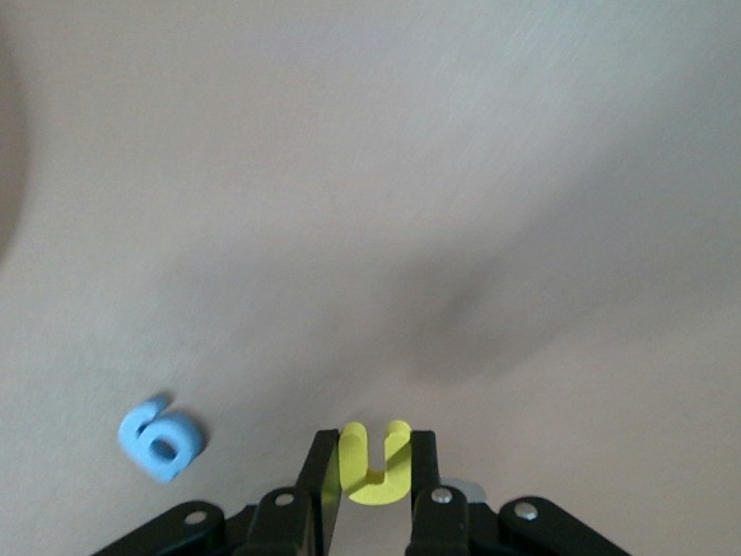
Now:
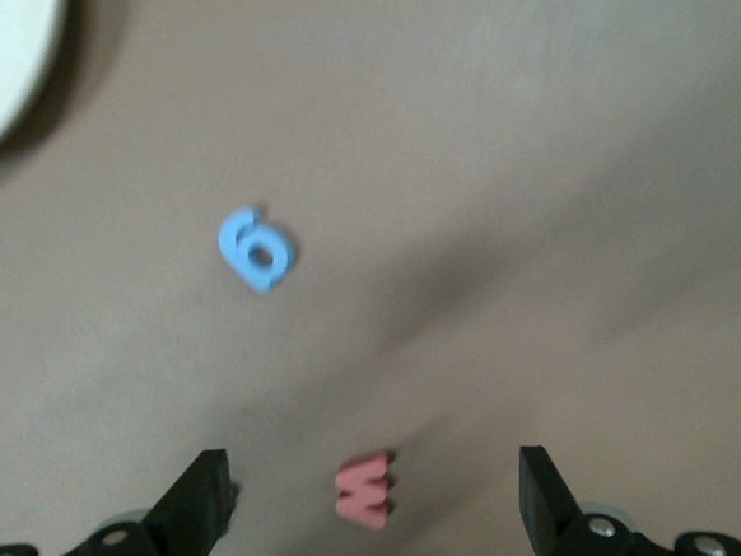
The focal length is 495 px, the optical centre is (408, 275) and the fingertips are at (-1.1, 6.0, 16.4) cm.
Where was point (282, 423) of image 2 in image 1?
out of view
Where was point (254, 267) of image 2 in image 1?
[156, 459]
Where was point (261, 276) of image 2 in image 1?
[164, 467]
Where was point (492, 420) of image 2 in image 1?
out of view
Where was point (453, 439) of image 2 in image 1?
out of view
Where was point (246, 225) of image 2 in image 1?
[147, 419]
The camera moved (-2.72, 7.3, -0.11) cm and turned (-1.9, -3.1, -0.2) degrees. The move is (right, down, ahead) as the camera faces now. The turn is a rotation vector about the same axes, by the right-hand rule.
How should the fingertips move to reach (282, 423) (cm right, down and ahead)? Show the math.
Match in image 1: out of view, so can't triangulate
Depth by eye: about 23.3 cm
Right of the camera = (x - centre x) * depth / focal length = (282 - 408) * 23.3 / 495 = -5.9 cm
Down from the camera = (y - centre y) * depth / focal length = (423 - 275) * 23.3 / 495 = 7.0 cm
From the fingertips = (right, down, depth) - fingertips = (-5.9, 7.0, 23.3) - (-1.1, 6.0, 16.4) = (-4.8, 1.0, 6.9) cm
Between the fingers? no
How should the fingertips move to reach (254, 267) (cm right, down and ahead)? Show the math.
Match in image 1: (156, 459)
Lens distortion: small
Without the rotation = (156, 459) rotated by (1.9, 3.1, 0.2) degrees = (191, 435)
Parallax in y = 435 - 267 = 168 px
Pixels from centre = 435 - 275 = 160 px
Depth = (focal length * move down - pixels from centre * move ahead) / parallax = (495 * 7.3 - 160 * (-0.11)) / 168 = (3613.5 - (-17.6)) / 168 = 3631.1 / 168 = 21.6 cm
Right of the camera = (x - centre x) * depth / focal length = (254 - 408) * 21.6 / 495 = -6.7 cm
Down from the camera = (y - centre y) * depth / focal length = (267 - 275) * 21.6 / 495 = -0.3 cm
From the fingertips = (right, down, depth) - fingertips = (-6.7, -0.3, 21.6) - (-1.1, 6.0, 16.4) = (-5.6, -6.3, 5.2) cm
Between the fingers? no
